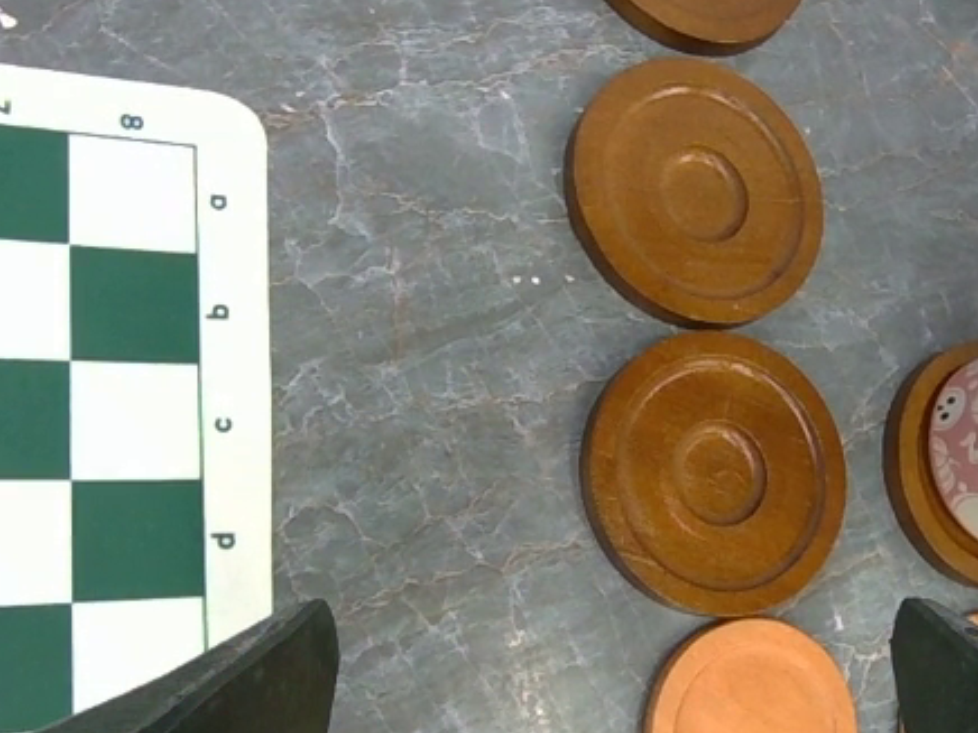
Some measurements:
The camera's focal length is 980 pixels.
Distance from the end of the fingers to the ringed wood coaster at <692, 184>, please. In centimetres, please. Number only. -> 28
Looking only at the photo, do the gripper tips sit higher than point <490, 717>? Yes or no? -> Yes
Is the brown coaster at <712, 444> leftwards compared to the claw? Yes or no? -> No
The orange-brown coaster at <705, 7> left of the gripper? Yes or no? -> No
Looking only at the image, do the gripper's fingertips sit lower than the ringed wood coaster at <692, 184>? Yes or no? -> Yes
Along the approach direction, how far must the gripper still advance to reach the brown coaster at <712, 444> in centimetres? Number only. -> 17
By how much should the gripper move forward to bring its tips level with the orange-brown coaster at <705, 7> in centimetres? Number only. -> 33
